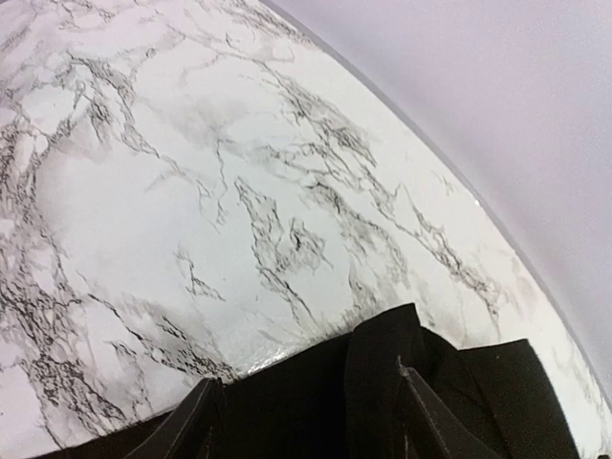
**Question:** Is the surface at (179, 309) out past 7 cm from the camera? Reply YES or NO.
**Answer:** YES

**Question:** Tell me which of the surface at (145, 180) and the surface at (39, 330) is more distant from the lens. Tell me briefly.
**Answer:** The surface at (145, 180), it's more distant.

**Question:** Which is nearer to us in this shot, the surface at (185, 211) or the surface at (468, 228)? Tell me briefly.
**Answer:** Going with the surface at (185, 211).

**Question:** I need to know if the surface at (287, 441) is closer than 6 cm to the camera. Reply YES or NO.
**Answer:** NO

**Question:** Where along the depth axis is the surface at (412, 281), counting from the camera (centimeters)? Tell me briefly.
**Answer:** Its depth is about 19.5 cm.

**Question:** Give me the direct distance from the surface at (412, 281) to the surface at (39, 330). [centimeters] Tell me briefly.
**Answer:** I'd say 21.2 cm.

